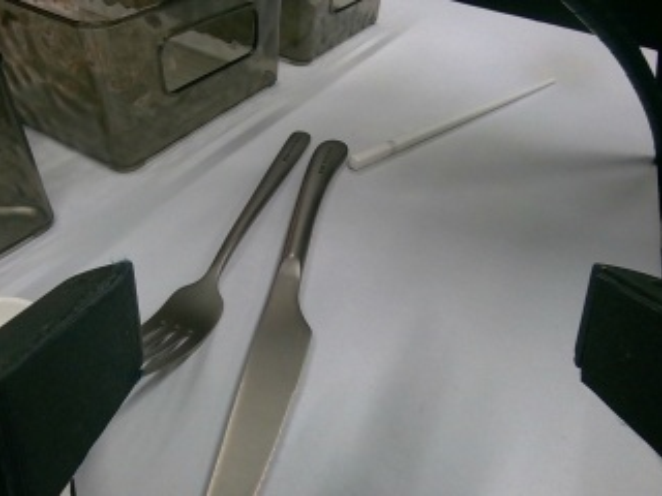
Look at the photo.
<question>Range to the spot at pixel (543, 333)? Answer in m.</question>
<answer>~0.197 m</answer>
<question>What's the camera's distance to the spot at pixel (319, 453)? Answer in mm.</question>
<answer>~148 mm</answer>
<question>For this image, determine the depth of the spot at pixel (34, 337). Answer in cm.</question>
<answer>~6.0 cm</answer>
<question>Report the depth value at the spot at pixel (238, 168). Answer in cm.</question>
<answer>~25.1 cm</answer>
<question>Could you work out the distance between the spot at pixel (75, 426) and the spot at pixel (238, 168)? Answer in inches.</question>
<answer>~7.8 in</answer>
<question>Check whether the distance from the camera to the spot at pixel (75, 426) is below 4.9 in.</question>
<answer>Yep</answer>
